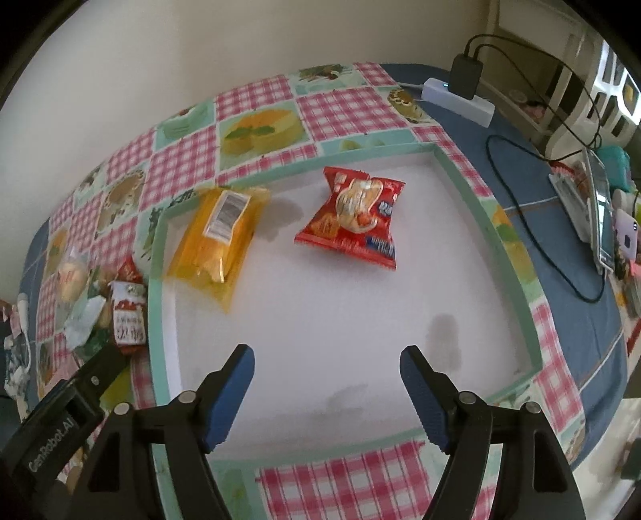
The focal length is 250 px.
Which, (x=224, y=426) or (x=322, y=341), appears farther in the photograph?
(x=322, y=341)

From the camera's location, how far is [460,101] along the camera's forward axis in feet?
0.799

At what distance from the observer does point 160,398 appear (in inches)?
5.68

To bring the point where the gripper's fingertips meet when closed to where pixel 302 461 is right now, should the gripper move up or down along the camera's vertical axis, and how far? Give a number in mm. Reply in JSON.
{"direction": "down", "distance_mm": 77}

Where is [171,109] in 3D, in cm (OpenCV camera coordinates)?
(-28.5, -32.2, 30.7)

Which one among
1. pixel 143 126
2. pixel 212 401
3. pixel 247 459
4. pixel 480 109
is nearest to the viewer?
pixel 212 401

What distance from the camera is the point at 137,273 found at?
208 millimetres

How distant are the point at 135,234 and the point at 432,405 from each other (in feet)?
1.103

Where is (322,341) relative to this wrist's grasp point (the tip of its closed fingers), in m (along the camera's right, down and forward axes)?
(-0.003, 0.007, 0.046)

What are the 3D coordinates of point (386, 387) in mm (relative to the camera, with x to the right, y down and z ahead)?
(43, 75, 159)

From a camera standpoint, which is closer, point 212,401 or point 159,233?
point 212,401

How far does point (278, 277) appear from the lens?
19.5 centimetres

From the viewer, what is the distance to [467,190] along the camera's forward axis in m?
0.182

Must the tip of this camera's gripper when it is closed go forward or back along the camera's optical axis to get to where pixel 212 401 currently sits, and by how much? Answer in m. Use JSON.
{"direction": "back", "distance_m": 0.061}

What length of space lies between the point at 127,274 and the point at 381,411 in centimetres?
27.3

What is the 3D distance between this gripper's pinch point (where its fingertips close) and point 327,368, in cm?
4.6

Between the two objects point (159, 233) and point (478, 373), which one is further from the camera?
point (159, 233)

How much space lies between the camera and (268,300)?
0.189m

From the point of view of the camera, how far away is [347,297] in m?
0.184

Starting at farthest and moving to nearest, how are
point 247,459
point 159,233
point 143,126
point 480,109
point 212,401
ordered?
point 143,126
point 480,109
point 159,233
point 247,459
point 212,401

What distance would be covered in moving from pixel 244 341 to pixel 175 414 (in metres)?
0.119

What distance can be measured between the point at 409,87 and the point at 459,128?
0.121 m

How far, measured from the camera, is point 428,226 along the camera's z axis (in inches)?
7.81

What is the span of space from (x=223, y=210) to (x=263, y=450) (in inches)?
7.35

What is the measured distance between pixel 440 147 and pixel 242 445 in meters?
0.315

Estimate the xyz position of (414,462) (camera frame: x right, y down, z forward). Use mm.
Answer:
(64, 130, 133)

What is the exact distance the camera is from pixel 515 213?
0.199 metres
